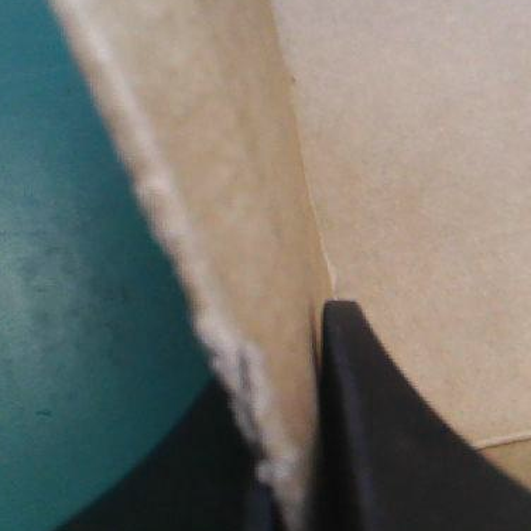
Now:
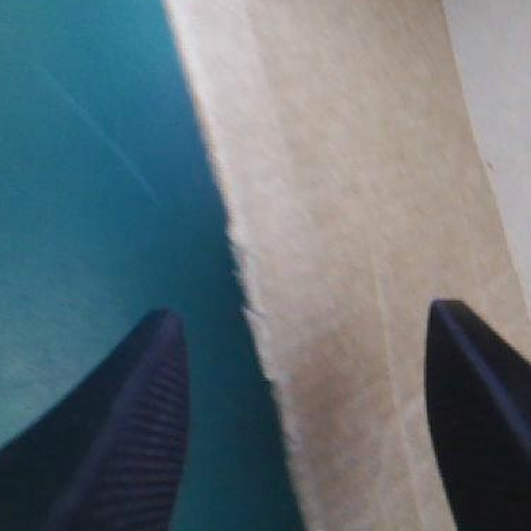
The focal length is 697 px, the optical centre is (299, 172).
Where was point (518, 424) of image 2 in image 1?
on the gripper
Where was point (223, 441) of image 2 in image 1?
[154, 316]
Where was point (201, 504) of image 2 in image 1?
[126, 388]
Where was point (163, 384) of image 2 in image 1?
on the gripper
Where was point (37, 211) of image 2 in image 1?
out of view
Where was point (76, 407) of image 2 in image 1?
on the gripper
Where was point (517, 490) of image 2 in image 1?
on the gripper
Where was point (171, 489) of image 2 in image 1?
on the gripper
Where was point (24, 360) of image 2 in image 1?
out of view
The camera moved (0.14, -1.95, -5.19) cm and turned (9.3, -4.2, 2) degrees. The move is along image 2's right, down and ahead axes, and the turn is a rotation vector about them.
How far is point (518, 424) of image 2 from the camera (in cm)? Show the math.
In image 1: it moves with the camera, so can't triangulate
Depth by eye ≈ 8.0 cm
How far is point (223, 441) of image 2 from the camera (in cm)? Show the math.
In image 1: (154, 316)
Lens distortion: small
With the camera's turn undone = (154, 316) rotated by (-9.3, 4.2, -2) degrees = (208, 441)
Shift in x = 208 − 223 = -15 px
Pixels from centre = 208 − 299 = -91 px
Depth = (focal length × move right − pixels from centre × move ahead) ÷ shift = (697 × 0.14 − (-91) × (-5.19)) ÷ (-15) = (97.58 − 472.29) ÷ (-15) = -374.71 ÷ (-15) = 25.0 cm
